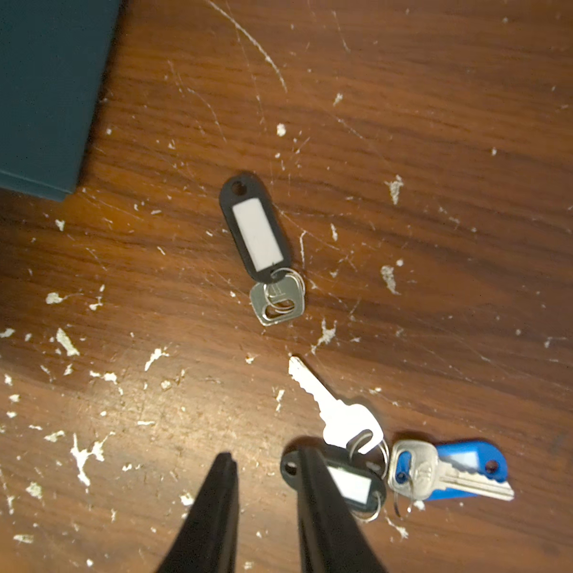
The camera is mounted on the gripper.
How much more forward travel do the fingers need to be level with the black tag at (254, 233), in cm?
8.9
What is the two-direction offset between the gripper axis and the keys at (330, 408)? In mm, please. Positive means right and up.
39, -32
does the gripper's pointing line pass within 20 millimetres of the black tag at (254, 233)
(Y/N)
N
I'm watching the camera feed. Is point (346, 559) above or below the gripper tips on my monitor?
below
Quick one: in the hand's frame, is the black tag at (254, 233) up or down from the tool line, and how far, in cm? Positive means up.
4.0
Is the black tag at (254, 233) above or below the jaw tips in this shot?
above
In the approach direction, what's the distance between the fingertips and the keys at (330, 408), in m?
0.054
